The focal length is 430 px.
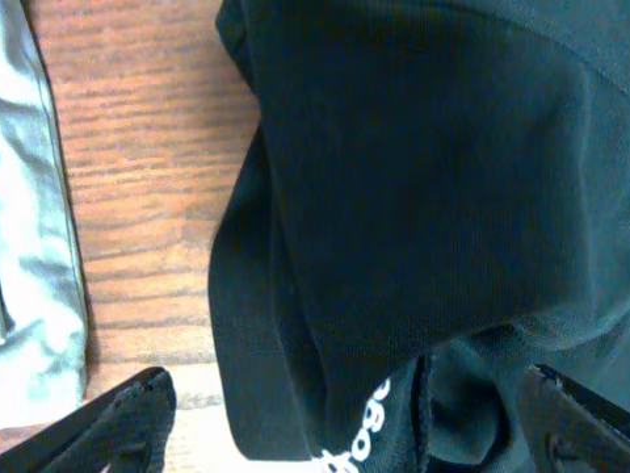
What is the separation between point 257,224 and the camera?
17.5 centimetres

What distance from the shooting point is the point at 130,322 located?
0.605ft

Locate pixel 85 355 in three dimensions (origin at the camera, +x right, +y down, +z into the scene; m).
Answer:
(-0.096, 0.050, 0.186)

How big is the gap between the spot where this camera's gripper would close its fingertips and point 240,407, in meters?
0.101

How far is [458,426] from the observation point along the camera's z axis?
0.159 meters

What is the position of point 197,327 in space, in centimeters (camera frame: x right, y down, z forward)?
(-4.9, 3.8, 18.3)

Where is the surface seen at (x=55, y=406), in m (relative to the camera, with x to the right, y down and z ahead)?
(-0.100, 0.066, 0.172)

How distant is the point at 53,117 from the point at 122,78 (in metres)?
0.031

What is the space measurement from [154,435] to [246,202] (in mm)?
103

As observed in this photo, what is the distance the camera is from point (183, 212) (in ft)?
0.590

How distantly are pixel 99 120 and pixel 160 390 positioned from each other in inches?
5.08

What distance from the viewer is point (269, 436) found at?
180 millimetres

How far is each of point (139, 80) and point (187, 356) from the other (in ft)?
0.376

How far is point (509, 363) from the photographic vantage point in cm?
15.4

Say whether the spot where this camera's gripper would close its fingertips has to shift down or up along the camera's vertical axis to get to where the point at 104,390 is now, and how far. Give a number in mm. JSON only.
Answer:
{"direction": "down", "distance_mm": 32}

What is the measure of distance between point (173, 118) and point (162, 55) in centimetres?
2.5

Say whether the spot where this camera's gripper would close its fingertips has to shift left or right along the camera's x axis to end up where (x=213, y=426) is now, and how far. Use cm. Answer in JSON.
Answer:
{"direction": "left", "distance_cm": 5.0}

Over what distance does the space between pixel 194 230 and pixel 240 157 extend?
0.117 feet

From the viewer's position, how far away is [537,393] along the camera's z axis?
84 mm

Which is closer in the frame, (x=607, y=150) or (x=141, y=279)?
(x=607, y=150)

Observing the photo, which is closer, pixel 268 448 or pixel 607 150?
pixel 607 150

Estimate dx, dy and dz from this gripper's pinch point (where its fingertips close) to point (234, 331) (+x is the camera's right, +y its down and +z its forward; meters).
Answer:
(-0.039, 0.005, 0.083)

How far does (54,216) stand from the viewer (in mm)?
172

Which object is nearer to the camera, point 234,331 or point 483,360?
point 483,360

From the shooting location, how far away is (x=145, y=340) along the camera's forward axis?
0.606ft
